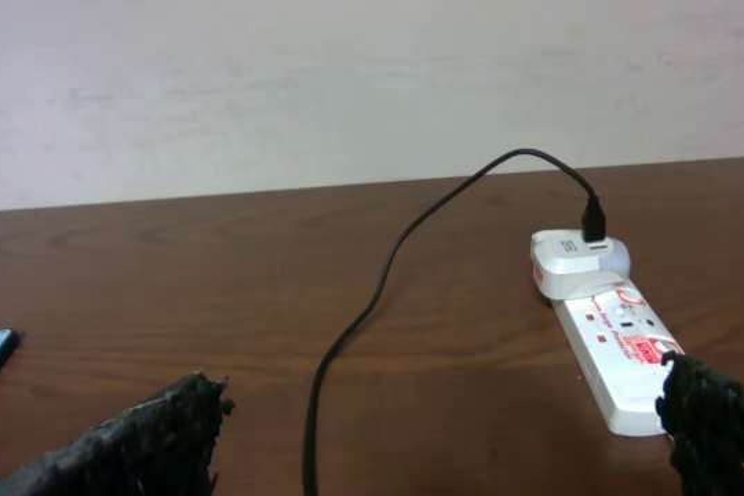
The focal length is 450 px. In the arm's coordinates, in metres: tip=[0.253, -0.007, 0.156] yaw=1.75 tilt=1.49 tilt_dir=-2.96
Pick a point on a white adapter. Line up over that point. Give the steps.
White adapter: at (619, 336)
Where the gripper would land: below the picture
Error right in the picture ≈ 0.121 m
Error up in the picture ≈ 0.169 m
Picture right, in the arm's axes = (cos(yaw), sin(yaw)) = (cos(1.75), sin(1.75)) = (-0.178, 0.984)
Picture up, in the arm's axes = (-sin(yaw), cos(yaw)) = (-0.984, -0.178)
Move = error right × picture right + error up × picture up = 0.121 × (-0.178, 0.984) + 0.169 × (-0.984, -0.178) = (-0.188, 0.089) m
Goal = tip + move = (0.253, -0.007) + (-0.188, 0.089) = (0.065, 0.082) m
Distance to move = √((-0.188)² + 0.089²) = 0.208 m
Already lined up (within 0.02 m)? 0.208 ≥ 0.02, so no
